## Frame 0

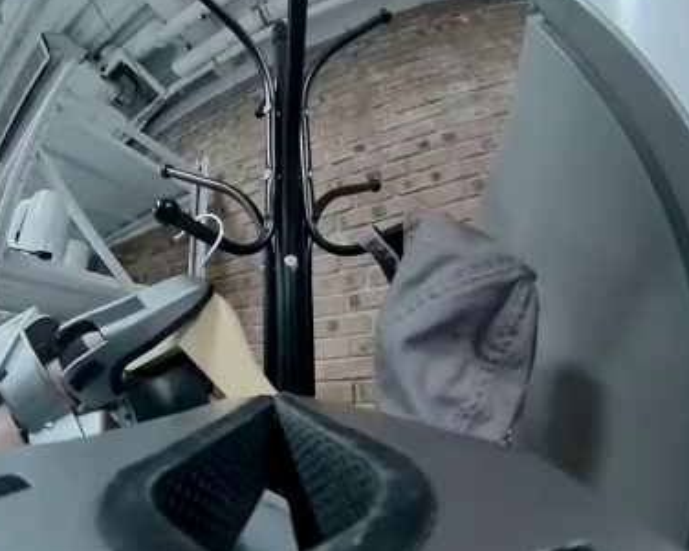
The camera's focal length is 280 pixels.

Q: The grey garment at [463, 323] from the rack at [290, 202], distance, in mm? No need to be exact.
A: 186 millimetres.
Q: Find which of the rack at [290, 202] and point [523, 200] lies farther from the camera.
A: Point [523, 200].
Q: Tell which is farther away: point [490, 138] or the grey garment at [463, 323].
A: Point [490, 138].
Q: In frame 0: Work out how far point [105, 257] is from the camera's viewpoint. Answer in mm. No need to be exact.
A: 505 millimetres.
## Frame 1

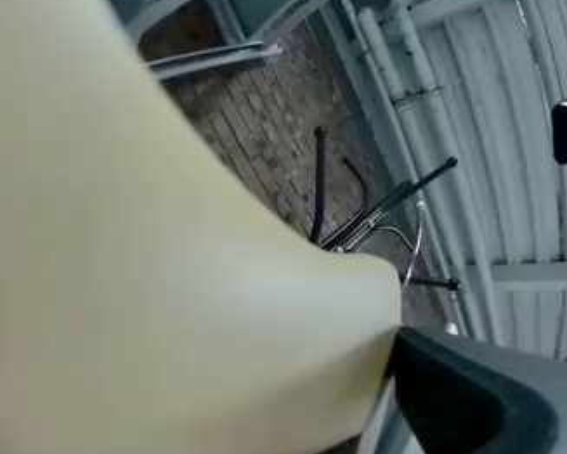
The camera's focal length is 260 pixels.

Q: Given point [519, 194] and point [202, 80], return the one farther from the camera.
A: Point [519, 194].
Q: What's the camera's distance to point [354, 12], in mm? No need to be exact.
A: 1027 millimetres.
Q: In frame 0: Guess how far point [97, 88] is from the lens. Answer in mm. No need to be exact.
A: 866 millimetres.
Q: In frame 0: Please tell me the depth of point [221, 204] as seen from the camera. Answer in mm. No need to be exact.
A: 975 millimetres.
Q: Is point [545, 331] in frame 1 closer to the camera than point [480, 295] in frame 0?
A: No.
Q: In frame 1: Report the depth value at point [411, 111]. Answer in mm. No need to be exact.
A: 1146 millimetres.
